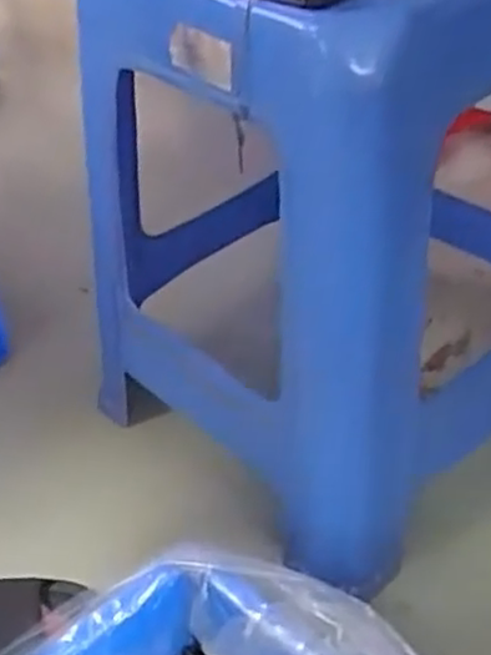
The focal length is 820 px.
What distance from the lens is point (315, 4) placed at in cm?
43.3

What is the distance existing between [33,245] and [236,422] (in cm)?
76.7

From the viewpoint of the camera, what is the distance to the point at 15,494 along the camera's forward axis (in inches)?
29.20

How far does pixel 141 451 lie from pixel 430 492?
0.896 feet

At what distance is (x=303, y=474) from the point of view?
1.984 ft

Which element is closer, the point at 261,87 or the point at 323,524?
the point at 261,87

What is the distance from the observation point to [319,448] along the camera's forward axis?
592 mm

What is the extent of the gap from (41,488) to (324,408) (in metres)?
0.31

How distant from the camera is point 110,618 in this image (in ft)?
1.73

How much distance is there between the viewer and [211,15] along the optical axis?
48.3 centimetres

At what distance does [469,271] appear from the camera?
940 millimetres

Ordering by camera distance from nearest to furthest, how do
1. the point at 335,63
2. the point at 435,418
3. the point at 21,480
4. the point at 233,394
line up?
the point at 335,63 < the point at 435,418 < the point at 233,394 < the point at 21,480

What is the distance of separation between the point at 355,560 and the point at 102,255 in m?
0.33

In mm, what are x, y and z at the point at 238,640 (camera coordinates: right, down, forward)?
(-5, 207, 526)

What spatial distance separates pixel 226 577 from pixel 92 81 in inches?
14.27

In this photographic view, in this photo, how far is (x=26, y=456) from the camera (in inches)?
30.30

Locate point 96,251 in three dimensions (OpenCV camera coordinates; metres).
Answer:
(-0.131, -0.066, 0.719)

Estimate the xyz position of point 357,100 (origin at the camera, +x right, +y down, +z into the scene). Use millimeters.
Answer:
(59, -120, 452)

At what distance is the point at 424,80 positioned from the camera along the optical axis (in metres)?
0.45

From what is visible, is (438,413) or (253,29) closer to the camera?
(253,29)

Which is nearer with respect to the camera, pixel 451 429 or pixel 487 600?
pixel 451 429

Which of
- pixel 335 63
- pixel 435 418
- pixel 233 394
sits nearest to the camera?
pixel 335 63

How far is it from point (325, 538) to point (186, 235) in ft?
1.08
